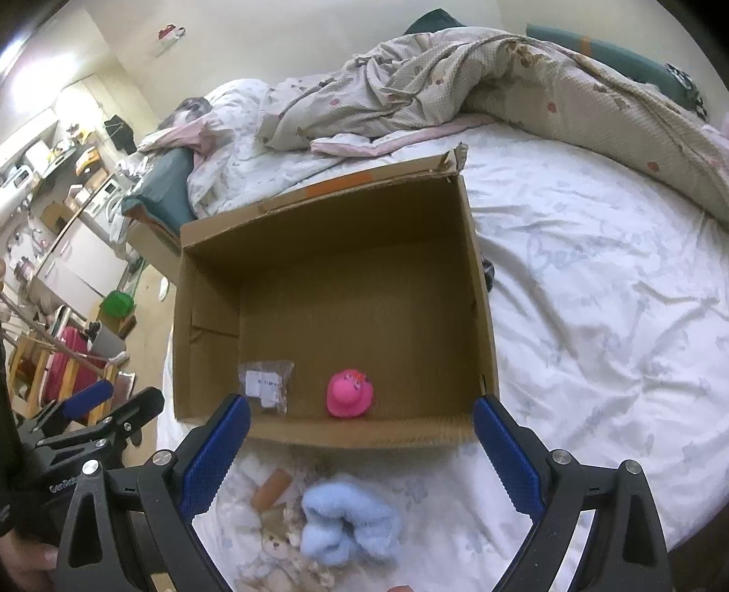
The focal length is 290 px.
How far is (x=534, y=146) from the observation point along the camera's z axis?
0.444 m

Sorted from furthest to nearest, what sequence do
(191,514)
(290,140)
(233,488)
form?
(290,140) > (233,488) > (191,514)

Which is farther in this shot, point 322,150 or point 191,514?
point 322,150

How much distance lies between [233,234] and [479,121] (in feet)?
1.994

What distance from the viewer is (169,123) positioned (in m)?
0.693

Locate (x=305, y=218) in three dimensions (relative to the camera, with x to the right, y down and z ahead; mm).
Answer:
(-52, -69, 244)

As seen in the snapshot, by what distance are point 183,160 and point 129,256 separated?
92.93 inches

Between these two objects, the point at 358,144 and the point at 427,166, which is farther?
the point at 358,144

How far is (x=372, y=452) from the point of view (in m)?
0.240

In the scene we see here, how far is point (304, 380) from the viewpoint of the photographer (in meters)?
0.294

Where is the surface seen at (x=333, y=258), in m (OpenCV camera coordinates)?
(-0.035, -0.043, 0.324)

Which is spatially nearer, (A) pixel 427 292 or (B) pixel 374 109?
(A) pixel 427 292

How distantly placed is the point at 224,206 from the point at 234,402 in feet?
2.178

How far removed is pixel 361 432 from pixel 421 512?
9.7cm

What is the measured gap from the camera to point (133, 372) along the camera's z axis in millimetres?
1220

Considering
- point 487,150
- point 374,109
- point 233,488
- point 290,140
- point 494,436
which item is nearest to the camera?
point 494,436

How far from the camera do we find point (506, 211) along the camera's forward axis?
13.52 inches

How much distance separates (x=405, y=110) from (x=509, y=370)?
61.1 cm

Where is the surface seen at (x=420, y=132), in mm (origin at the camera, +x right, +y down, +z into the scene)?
(125, -372, 567)

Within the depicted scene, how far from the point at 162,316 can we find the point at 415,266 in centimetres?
165.9

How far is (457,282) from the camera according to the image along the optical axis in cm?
27.4

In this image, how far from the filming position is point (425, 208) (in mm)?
235

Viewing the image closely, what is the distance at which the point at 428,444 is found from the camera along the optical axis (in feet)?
0.515
